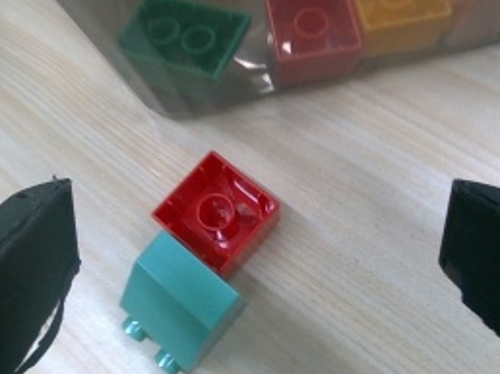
What distance separates the teal brick at (181, 303) from the red brick at (218, 210) (cm)? Answer: 3.7 centimetres
Can you tell whether the teal brick at (181, 303) is broader than 5 centimetres? (Y/N) Answer: N
The red brick at (218, 210) vs the teal brick at (181, 303), which is nearer the lens? Answer: the teal brick
